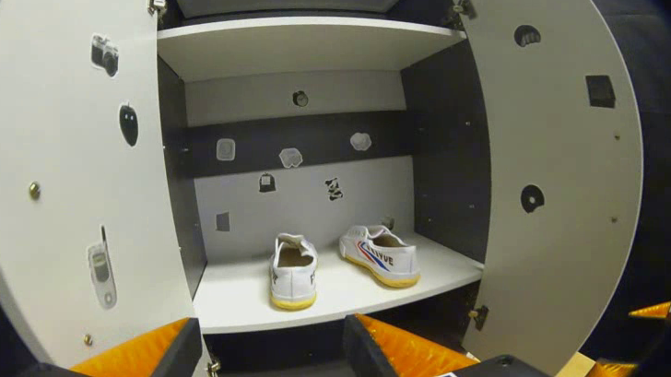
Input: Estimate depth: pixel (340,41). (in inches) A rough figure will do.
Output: 17 inches
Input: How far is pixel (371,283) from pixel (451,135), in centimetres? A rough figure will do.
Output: 34 centimetres
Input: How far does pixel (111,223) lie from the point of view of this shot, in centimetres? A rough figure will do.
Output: 16 centimetres
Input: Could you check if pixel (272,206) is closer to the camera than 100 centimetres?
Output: yes
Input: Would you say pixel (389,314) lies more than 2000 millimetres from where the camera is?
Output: no
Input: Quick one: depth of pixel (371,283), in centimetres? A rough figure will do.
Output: 46 centimetres
